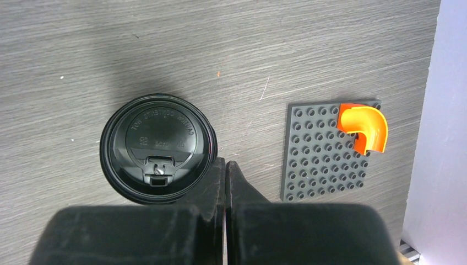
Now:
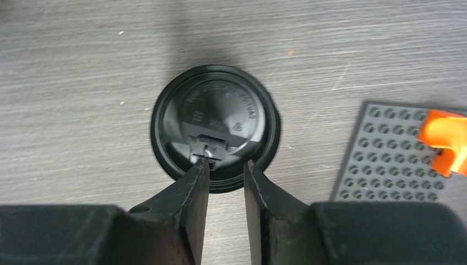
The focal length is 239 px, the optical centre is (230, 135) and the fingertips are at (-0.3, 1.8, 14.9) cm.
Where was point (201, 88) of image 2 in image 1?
[143, 116]
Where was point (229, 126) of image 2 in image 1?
[173, 145]
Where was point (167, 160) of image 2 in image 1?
[122, 185]
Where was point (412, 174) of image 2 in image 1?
[341, 158]
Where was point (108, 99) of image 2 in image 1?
[57, 139]
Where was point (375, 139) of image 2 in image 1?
[304, 134]
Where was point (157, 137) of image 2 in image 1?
[109, 165]
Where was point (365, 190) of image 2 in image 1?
[307, 179]
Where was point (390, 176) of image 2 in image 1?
[324, 164]
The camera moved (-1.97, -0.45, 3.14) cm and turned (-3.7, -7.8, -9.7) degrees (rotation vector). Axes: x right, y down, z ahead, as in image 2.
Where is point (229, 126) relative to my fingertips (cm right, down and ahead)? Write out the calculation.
In image 1: (173, 145)
Lens distortion: small
Without the rotation = (173, 145) rotated by (3.7, 7.8, 9.7) degrees = (207, 123)
Disparity in x = 207 - 229 = -22 px
Pixels from centre = 207 - 230 = -23 px
Depth = (focal length * move right - pixels from centre * move ahead) / disparity = (239 * (-1.97) - (-23) * 3.14) / (-22) = (-470.83 - (-72.22)) / (-22) = -398.61 / (-22) = 18.1 cm
Right of the camera = (x - centre x) * depth / focal length = (229 - 230) * 18.1 / 239 = -0.1 cm
Down from the camera = (y - centre y) * depth / focal length = (126 - 135) * 18.1 / 239 = -0.7 cm
From the fingertips = (right, down, depth) - fingertips = (-0.1, -0.7, 18.1) - (-0.3, 1.8, 14.9) = (0.2, -2.5, 3.2) cm
Between the fingers? no
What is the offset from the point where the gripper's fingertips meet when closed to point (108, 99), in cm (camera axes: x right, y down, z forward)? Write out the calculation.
In image 1: (57, 139)
Lens distortion: small
Without the rotation = (57, 139) rotated by (3.7, 7.8, 9.7) degrees = (104, 100)
Disparity in x = 104 - 108 = -4 px, too small to triangulate
Estimated depth ~ 20.6 cm
Right of the camera = (x - centre x) * depth / focal length = (108 - 230) * 20.6 / 239 = -10.5 cm
Down from the camera = (y - centre y) * depth / focal length = (99 - 135) * 20.6 / 239 = -3.1 cm
From the fingertips = (right, down, depth) - fingertips = (-10.5, -3.1, 20.6) - (-0.3, 1.8, 14.9) = (-10.2, -4.9, 5.7) cm
Between the fingers? no
